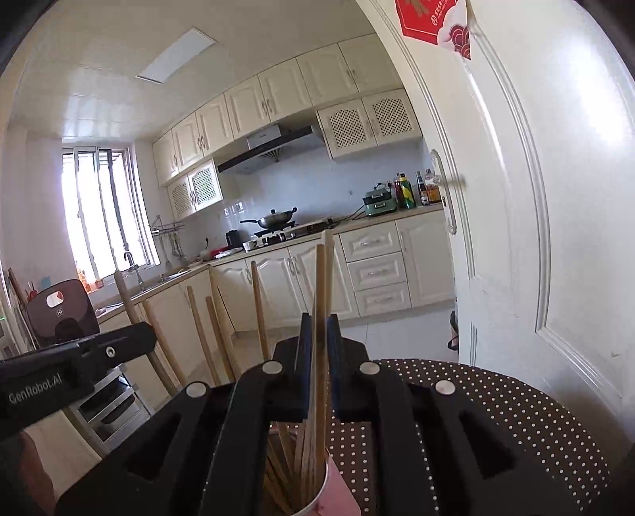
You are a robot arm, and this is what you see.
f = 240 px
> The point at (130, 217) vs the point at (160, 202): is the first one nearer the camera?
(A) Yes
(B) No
(A)
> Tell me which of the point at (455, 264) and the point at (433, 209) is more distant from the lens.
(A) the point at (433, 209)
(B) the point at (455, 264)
(A)
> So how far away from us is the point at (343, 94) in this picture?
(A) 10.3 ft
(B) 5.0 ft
(B)
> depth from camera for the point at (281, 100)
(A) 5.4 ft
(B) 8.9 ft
(A)
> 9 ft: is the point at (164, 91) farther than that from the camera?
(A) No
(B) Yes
(A)
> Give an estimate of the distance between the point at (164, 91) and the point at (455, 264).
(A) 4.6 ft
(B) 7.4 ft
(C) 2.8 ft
(B)
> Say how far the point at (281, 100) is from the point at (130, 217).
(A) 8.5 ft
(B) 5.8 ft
(B)
